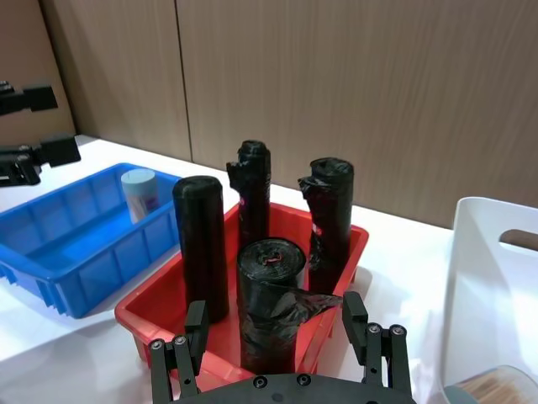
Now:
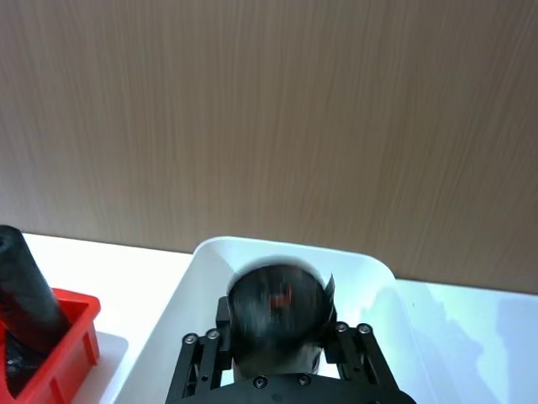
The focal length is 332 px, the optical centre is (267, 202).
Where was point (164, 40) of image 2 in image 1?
[438, 21]
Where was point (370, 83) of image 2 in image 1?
out of view
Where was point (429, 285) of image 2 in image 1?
out of view
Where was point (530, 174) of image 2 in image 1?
out of view
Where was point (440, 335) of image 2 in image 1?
out of view
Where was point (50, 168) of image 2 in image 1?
[301, 131]
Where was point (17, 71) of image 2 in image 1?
[299, 52]
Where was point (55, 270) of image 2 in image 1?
hidden
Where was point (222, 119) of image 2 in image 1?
[476, 94]
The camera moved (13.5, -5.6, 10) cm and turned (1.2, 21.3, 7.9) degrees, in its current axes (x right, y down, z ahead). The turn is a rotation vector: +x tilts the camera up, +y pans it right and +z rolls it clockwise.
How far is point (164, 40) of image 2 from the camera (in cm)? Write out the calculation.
In image 1: (438, 21)
Lens distortion: small
Corrected for the turn = (438, 21) rotated by (-1.2, -21.3, -7.9) degrees = (279, 35)
Shift in x = 279 - 164 = 115 px
Pixels from centre = 279 - 267 = 12 px
Depth = (focal length · move right - pixels from centre · move ahead) / shift = (332 · 13.5 - 12 · 10) / 115 = (4482 - 120) / 115 = 4362 / 115 = 37.9 cm
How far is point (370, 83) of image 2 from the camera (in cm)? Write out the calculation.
In image 1: out of view, so can't triangulate
Depth by eye ≈ 36.8 cm
